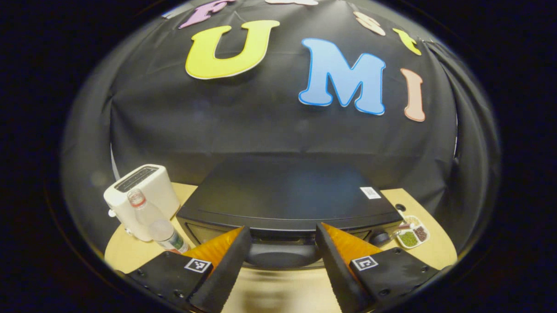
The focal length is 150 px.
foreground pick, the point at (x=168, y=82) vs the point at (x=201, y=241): The point at (x=201, y=241)
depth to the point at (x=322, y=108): 43.4 centimeters
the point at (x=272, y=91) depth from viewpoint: 40.8 centimeters
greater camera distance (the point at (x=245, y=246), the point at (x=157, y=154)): The point at (x=157, y=154)
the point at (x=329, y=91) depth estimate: 41.3 centimeters
